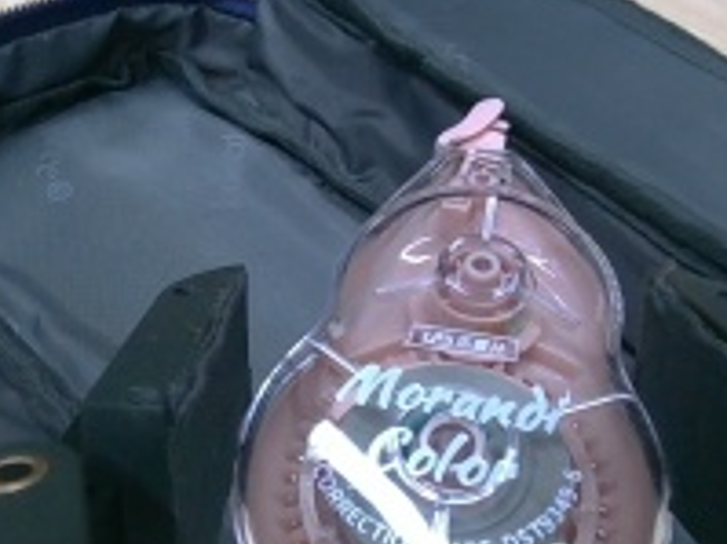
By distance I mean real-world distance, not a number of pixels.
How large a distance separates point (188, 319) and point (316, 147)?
146 millimetres

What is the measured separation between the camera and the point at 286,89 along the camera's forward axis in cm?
23.0

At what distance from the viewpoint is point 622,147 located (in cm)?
18.4

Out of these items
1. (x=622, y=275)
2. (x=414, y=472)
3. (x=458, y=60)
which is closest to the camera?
(x=414, y=472)

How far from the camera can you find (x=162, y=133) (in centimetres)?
23.1

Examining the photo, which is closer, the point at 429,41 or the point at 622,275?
the point at 622,275

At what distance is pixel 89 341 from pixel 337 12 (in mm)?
108

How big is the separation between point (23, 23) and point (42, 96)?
0.076ft

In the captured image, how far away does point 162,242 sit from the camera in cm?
21.0

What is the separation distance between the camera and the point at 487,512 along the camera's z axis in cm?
8.2

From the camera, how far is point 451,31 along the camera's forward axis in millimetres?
213

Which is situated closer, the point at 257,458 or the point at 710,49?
the point at 257,458

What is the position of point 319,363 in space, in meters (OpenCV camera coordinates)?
(-0.005, 0.011, 0.094)

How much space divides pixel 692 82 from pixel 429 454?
0.572 feet

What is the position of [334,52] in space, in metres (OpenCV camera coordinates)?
(-0.008, -0.060, 0.219)

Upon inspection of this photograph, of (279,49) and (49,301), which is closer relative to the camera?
(49,301)

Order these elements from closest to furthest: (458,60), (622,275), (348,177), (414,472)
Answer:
1. (414,472)
2. (622,275)
3. (458,60)
4. (348,177)

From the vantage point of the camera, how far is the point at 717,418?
80 millimetres

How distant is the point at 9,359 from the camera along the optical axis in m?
0.181

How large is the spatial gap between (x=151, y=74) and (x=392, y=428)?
7.31 inches

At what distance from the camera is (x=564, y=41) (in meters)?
0.224

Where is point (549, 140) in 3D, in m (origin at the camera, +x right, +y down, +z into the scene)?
(0.043, -0.030, 0.183)
